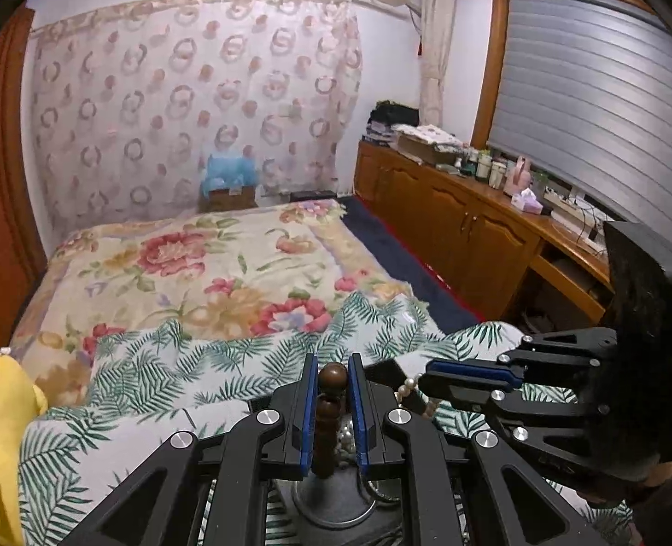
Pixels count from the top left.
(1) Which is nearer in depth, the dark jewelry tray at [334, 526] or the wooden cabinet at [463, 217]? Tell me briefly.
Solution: The dark jewelry tray is closer.
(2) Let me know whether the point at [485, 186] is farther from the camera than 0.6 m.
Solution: yes
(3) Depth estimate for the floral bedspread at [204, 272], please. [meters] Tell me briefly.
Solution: Approximately 0.83 m.
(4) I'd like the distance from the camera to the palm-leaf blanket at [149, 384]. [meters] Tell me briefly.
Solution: 0.43 m or so.
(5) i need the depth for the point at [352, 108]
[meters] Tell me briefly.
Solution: Roughly 1.83 m.
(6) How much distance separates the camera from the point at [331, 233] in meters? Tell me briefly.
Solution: Around 1.15 m.
